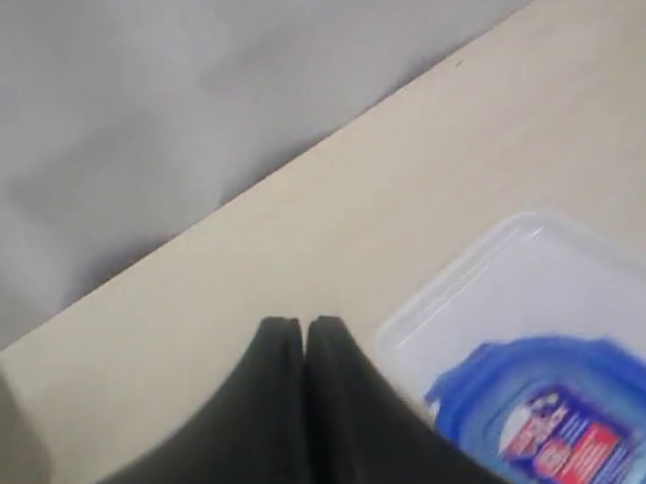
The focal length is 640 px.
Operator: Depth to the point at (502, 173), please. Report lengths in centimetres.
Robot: About 58.2 cm
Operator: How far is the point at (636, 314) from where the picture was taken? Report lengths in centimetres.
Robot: About 45.0 cm
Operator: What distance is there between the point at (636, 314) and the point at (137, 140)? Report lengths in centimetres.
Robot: About 40.8 cm
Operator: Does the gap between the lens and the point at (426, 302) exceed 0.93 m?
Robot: Nope
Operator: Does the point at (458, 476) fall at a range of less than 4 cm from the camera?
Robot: Nope
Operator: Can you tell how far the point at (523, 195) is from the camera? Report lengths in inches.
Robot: About 21.9 in
